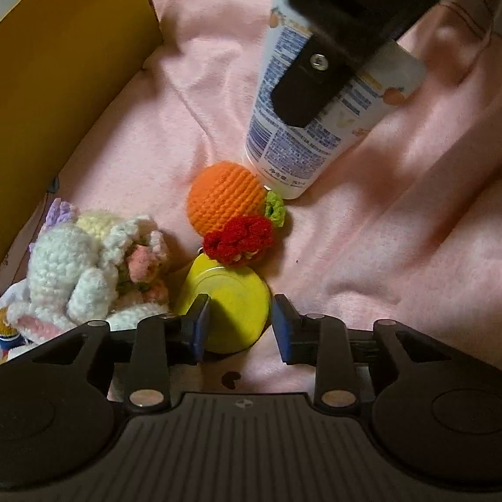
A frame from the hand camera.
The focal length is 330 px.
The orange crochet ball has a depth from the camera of 160 millimeters.
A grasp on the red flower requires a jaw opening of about 21 millimeters.
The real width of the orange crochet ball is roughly 39 millimeters.
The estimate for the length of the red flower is 33 millimeters.
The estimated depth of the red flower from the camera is 153 millimeters.
